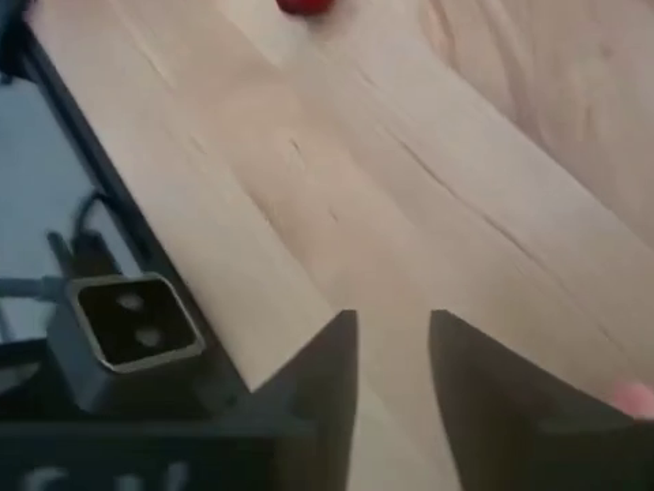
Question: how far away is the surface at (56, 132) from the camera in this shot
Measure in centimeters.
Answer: ~28.6 centimeters

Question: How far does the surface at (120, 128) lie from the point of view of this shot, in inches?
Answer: ~9.8 inches

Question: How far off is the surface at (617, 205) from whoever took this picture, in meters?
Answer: ~0.120 meters

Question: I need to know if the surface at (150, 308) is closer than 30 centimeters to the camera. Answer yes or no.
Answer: Yes

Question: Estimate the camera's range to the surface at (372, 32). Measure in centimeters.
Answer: ~16.4 centimeters

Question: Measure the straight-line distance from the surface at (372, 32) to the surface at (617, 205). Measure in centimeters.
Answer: ~10.4 centimeters

